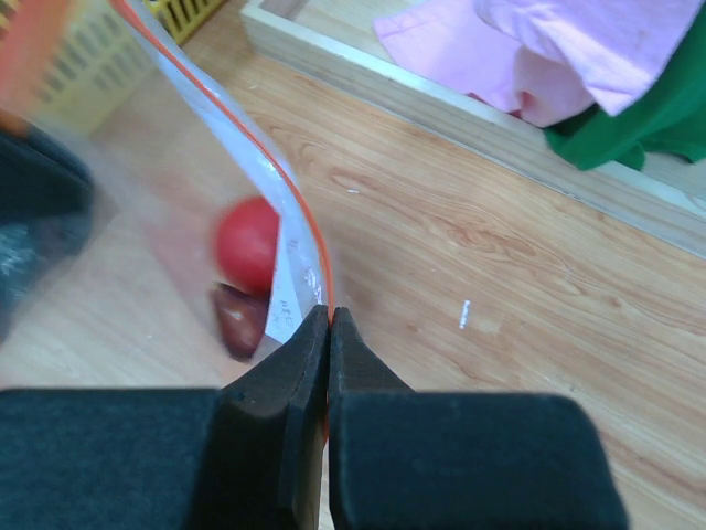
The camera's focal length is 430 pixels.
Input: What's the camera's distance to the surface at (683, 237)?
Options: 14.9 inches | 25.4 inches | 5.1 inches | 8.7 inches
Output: 14.9 inches
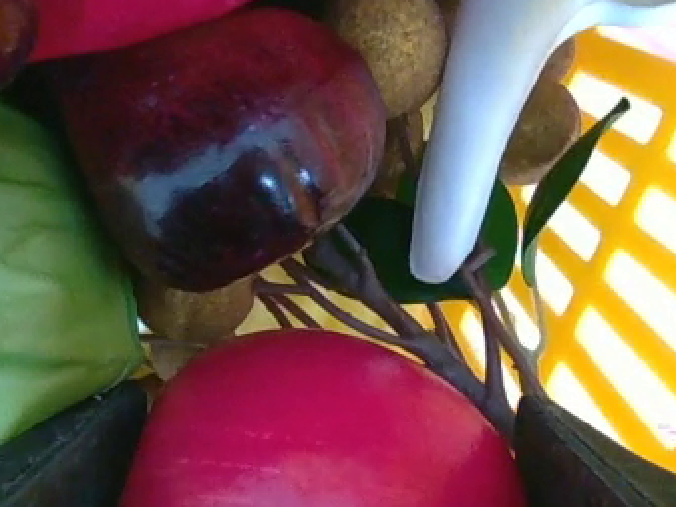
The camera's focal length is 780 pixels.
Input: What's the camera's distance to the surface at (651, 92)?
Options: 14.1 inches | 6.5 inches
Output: 6.5 inches
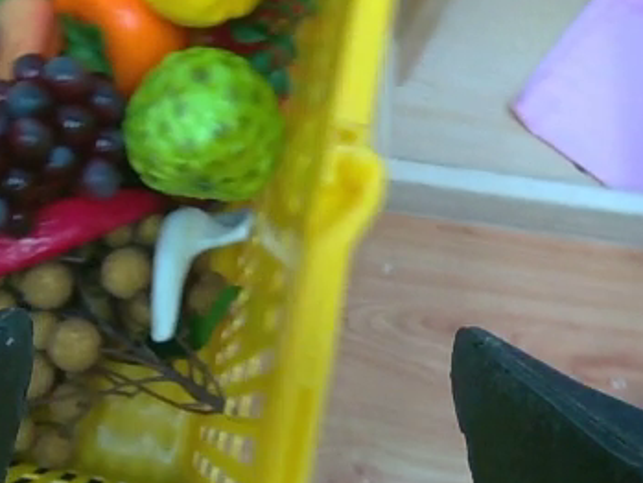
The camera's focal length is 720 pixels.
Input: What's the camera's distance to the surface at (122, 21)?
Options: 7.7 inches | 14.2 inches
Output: 14.2 inches
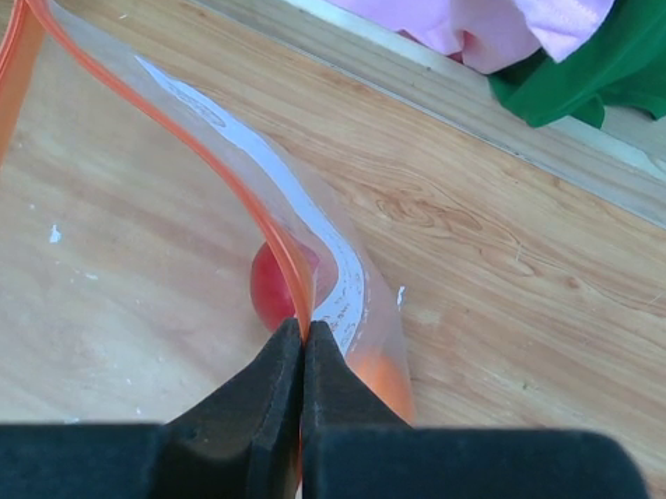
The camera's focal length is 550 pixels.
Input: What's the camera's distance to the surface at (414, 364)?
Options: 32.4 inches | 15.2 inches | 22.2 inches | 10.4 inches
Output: 15.2 inches
